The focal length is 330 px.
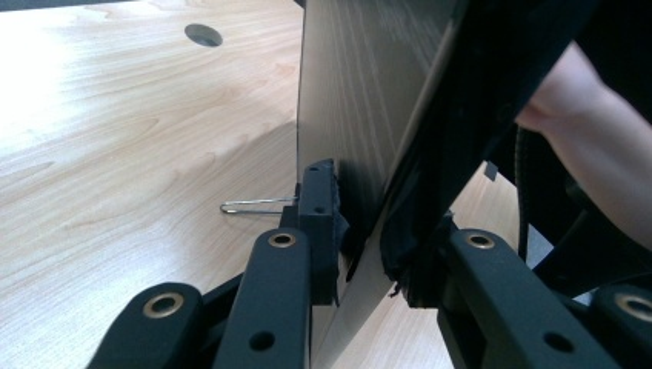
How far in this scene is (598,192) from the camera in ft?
1.12

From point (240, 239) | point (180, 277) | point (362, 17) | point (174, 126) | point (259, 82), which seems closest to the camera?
point (362, 17)

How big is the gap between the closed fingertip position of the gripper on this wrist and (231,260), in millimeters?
204

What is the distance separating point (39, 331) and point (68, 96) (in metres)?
0.21

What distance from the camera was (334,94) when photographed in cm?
15.9

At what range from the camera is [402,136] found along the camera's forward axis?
0.201 feet

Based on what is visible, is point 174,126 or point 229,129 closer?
point 174,126

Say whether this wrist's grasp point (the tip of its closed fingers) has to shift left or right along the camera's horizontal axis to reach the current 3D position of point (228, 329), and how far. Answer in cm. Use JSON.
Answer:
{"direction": "left", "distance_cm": 2.5}

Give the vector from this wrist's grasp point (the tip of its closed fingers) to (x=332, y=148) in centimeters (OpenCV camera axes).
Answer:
(-0.6, -1.9, 4.4)

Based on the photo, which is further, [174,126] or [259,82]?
[259,82]

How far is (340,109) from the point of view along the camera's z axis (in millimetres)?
135

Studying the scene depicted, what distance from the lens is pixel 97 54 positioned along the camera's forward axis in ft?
1.16

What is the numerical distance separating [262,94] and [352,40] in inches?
13.44

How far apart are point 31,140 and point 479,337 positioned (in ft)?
1.13

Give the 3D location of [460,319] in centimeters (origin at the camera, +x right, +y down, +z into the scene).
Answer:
(3.1, 3.1, 7.6)

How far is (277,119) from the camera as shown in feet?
1.35

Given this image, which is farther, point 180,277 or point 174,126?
point 174,126

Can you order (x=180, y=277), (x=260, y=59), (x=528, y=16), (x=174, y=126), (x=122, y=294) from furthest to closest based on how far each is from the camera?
(x=260, y=59)
(x=174, y=126)
(x=180, y=277)
(x=122, y=294)
(x=528, y=16)

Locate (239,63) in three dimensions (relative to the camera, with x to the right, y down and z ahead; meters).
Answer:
(-0.115, -0.161, 0.444)

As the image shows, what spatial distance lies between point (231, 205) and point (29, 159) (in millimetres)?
159

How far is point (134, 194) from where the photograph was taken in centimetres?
28.1

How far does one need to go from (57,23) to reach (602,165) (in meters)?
0.57

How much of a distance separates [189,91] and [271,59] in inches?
5.91

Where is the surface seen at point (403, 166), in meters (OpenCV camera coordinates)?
(0.015, -0.003, 0.063)

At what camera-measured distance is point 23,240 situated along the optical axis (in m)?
0.23

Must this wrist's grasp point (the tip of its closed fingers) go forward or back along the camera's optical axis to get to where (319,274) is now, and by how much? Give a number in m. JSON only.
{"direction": "back", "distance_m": 0.026}

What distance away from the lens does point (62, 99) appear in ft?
1.00
